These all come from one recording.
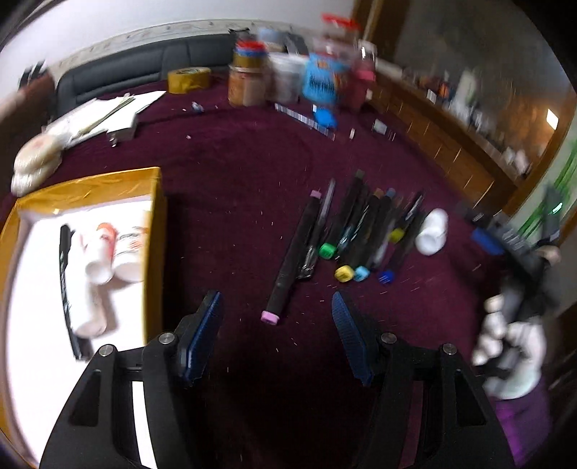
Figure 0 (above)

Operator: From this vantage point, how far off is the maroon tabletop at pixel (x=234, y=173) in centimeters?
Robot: 25.4 centimeters
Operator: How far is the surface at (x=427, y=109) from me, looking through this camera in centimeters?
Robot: 73.9 centimeters
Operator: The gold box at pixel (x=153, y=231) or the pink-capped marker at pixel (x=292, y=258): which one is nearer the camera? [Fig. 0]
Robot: The gold box
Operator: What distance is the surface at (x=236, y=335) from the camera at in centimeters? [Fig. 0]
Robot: 15.0 centimeters
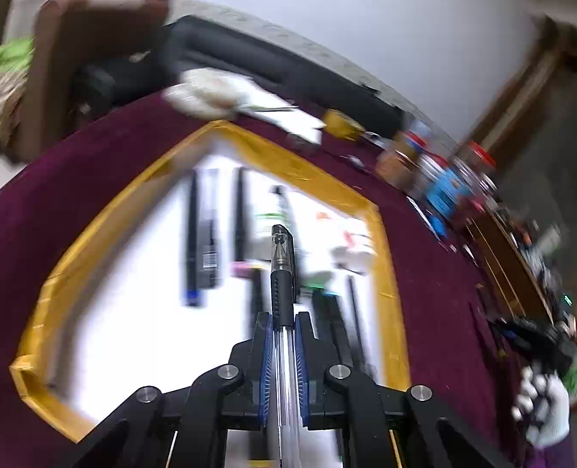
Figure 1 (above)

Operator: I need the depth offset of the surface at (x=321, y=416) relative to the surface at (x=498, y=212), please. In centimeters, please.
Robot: -115.4 centimeters
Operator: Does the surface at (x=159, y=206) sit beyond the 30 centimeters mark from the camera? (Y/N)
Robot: N
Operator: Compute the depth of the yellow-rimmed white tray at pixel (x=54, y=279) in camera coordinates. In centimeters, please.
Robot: 8.9 centimeters
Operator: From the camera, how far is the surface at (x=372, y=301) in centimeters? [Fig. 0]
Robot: 18.3 centimeters
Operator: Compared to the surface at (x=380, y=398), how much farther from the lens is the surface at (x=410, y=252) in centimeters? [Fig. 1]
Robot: 34.7 centimeters
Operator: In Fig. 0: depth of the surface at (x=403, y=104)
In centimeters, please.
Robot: 86.9 centimeters
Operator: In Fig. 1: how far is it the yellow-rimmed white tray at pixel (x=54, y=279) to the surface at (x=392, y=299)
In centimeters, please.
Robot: 24.7 centimeters
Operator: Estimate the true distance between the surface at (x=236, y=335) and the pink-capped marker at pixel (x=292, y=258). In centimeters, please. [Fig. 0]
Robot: 7.7 centimeters
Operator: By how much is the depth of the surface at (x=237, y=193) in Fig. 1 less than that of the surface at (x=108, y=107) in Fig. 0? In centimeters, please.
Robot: 8.2 centimeters
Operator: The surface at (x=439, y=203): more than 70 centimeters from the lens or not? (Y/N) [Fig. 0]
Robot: N
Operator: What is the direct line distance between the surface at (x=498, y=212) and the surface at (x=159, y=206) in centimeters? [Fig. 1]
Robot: 168.1 centimeters
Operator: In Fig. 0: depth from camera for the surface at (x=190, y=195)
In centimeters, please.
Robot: 22.4 centimeters
